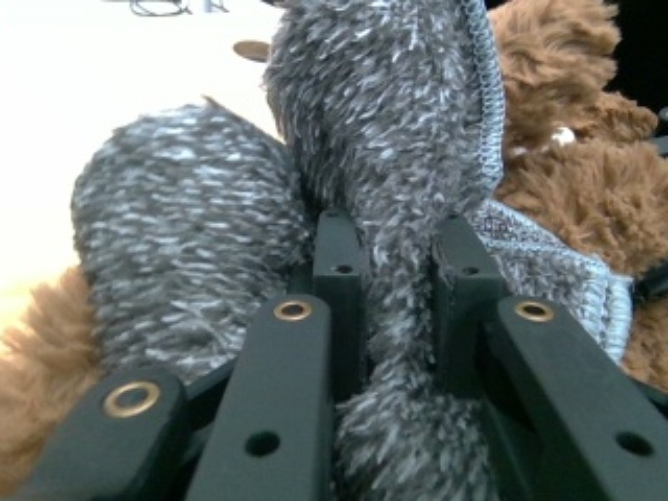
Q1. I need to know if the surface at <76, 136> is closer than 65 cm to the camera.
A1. Yes

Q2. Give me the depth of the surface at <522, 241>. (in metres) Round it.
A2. ~0.11 m

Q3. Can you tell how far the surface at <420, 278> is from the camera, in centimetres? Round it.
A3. ~9 cm

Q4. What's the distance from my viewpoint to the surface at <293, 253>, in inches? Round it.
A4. ~4 in

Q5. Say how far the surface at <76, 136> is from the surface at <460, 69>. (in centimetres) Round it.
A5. ~27 cm

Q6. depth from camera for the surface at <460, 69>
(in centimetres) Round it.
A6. ~10 cm

